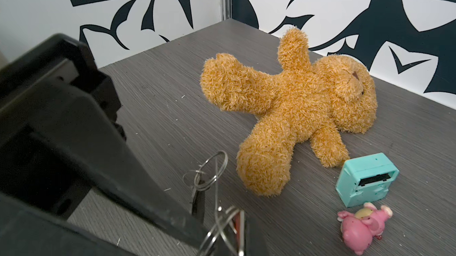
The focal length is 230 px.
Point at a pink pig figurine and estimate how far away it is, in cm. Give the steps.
Location: (362, 225)
Edge pixels: (342, 235), (385, 221)
Apparent size = √((385 − 342)² + (235 − 221)²) = 45 px
Real size ≈ 5.4 cm
Distance from the camera = focal length × real size ÷ apparent size = 230 × 5.4 ÷ 45 = 27.6 cm
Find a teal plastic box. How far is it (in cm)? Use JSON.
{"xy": [369, 173], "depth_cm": 28.2}
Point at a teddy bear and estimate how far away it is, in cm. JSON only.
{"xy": [315, 101], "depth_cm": 36.3}
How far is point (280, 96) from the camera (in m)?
0.355
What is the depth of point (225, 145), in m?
0.393
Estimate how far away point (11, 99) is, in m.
0.087
